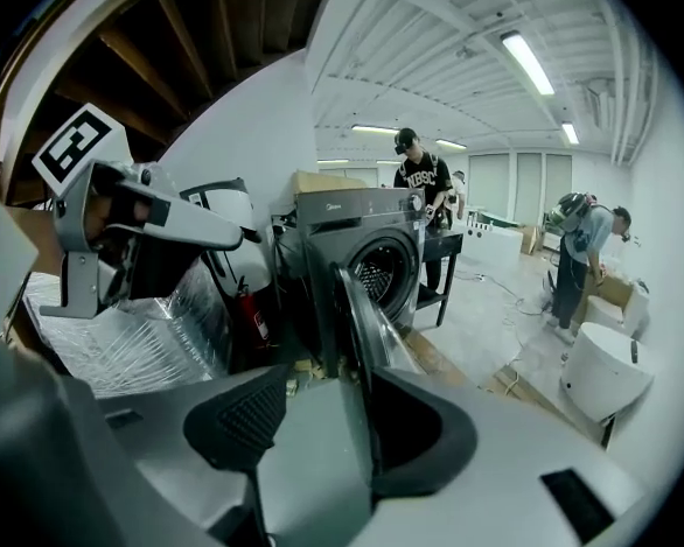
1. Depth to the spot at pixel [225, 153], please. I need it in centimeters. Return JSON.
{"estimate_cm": 118.0}
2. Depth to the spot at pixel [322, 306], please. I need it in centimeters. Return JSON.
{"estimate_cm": 61.0}
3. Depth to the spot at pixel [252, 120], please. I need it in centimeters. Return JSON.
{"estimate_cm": 116.6}
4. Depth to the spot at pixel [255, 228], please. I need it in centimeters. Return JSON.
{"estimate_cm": 118.4}
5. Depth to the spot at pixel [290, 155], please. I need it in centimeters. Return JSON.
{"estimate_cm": 144.1}
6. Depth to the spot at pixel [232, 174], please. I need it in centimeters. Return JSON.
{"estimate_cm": 127.8}
